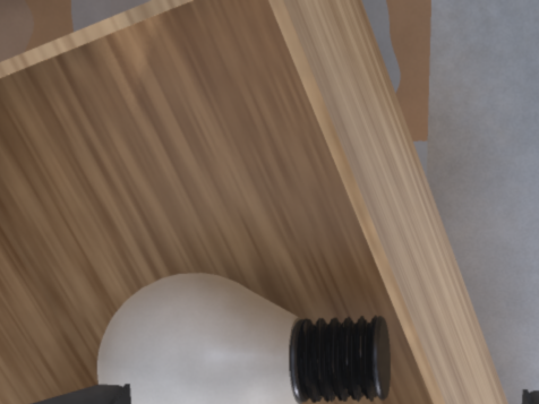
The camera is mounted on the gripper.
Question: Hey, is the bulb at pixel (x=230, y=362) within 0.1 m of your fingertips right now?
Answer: yes

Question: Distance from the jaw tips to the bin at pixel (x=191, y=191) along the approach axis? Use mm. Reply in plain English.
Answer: Moving straight along its axis, the tool tip reaches the level of the bin at pixel (x=191, y=191) after 95 mm.

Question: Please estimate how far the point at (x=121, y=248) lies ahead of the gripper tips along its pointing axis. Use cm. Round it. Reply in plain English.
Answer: In the pointing direction, the distance still to close between the jaws and the point at (x=121, y=248) is 10 cm.

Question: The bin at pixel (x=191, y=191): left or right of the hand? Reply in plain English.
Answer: From the hand's current position, the bin at pixel (x=191, y=191) is to the left.

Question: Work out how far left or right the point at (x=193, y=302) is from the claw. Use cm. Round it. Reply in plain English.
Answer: The off-center distance of the point at (x=193, y=302) from the gripper centerline is 4 cm to the left.

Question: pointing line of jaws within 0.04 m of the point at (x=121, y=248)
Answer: no

